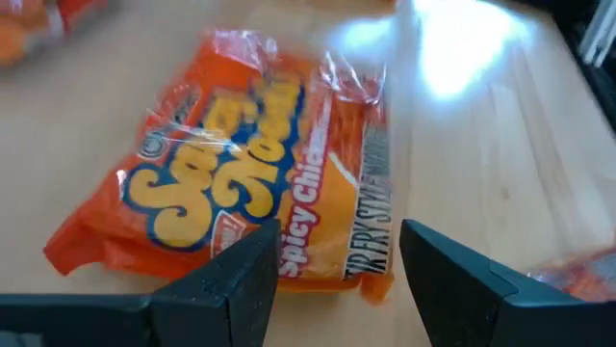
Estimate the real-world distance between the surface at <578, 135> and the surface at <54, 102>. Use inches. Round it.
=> ~15 inches
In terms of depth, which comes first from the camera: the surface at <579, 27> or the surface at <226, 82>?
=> the surface at <226, 82>
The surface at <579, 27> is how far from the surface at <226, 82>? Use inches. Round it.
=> ~18 inches
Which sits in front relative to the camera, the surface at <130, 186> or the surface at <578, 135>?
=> the surface at <130, 186>
